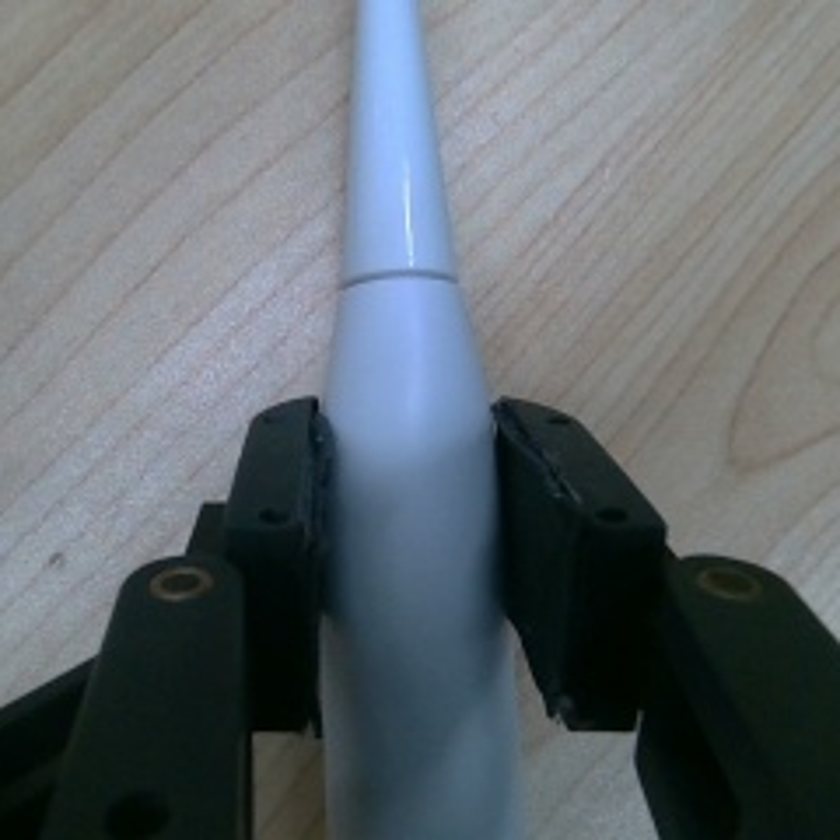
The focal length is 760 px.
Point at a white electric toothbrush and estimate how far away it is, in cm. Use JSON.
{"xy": [393, 211], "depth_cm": 8.8}
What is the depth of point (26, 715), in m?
0.065
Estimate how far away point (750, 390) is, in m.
0.115
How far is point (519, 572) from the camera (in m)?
0.084
